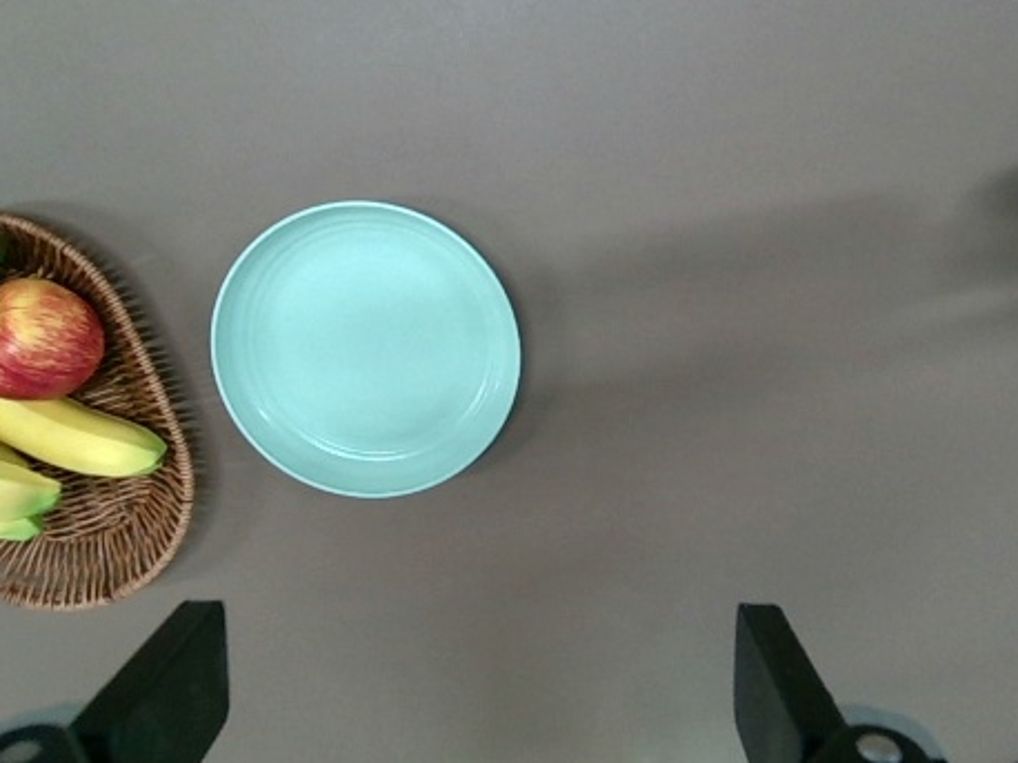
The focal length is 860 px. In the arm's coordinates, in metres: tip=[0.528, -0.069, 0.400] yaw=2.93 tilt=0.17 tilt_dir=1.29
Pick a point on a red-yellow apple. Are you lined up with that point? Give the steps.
Red-yellow apple: at (34, 341)
Where the gripper would land: (529, 231)
Gap right in the picture ≈ -0.290 m
Gap up in the picture ≈ -0.048 m
Picture right, in the arm's axes = (cos(yaw), sin(yaw)) = (cos(2.93), sin(2.93)) = (-0.978, 0.210)
Picture up, in the arm's axes = (-sin(yaw), cos(yaw)) = (-0.210, -0.978)
Move = gap right × picture right + gap up × picture up = -0.290 × (-0.978, 0.210) + (-0.048) × (-0.210, -0.978) = (0.294, -0.014) m
New position = tip + move = (0.528, -0.069) + (0.294, -0.014) = (0.822, -0.083) m
Length of the move = √(0.294² + (-0.014)²) = 0.294 m
Lined up (within 0.02 m)? 0.294 ≥ 0.02, so no
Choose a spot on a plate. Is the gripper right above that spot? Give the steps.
Plate: at (365, 343)
Where the gripper would land: (529, 231)
Gap right in the picture ≈ -0.108 m
Gap up in the picture ≈ -0.072 m
Picture right, in the arm's axes = (cos(yaw), sin(yaw)) = (cos(2.93), sin(2.93)) = (-0.978, 0.210)
Picture up, in the arm's axes = (-sin(yaw), cos(yaw)) = (-0.210, -0.978)
Move = gap right × picture right + gap up × picture up = -0.108 × (-0.978, 0.210) + (-0.072) × (-0.210, -0.978) = (0.121, 0.048) m
New position = tip + move = (0.528, -0.069) + (0.121, 0.048) = (0.649, -0.021) m
Length of the move = √(0.121² + 0.048²) = 0.130 m
Lined up (within 0.02 m)? 0.130 ≥ 0.02, so no
